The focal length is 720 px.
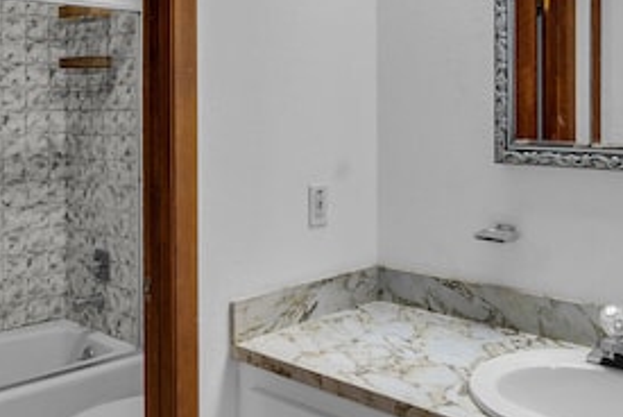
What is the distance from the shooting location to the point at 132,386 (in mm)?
3061

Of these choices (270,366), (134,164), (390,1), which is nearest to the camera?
(270,366)

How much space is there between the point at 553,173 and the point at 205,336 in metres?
0.94

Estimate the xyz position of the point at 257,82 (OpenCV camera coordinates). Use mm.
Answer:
(-136, -324, 1828)

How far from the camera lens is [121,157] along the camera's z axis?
10.1ft

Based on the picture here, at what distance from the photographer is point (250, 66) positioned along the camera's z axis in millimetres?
1807

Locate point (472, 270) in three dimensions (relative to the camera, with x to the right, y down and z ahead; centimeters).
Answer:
(44, 16, 197)

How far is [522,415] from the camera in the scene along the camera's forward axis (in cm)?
133

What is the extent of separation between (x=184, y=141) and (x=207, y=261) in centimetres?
30

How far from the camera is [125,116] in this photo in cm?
303

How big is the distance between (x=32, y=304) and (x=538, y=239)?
7.57 ft

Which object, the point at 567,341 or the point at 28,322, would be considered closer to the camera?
the point at 567,341

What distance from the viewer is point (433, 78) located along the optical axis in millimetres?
1993

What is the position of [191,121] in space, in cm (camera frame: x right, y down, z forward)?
(-28, -21, 169)

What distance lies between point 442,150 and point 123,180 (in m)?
1.58

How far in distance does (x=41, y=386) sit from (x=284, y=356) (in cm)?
150

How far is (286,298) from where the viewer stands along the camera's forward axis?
1.94 m

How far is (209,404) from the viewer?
183cm

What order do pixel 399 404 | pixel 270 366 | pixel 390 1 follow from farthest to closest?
pixel 390 1 > pixel 270 366 > pixel 399 404

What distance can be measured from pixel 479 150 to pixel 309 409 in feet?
2.56

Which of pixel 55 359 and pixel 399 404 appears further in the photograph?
pixel 55 359

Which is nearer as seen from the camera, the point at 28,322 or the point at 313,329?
the point at 313,329

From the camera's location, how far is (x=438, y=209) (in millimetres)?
2032
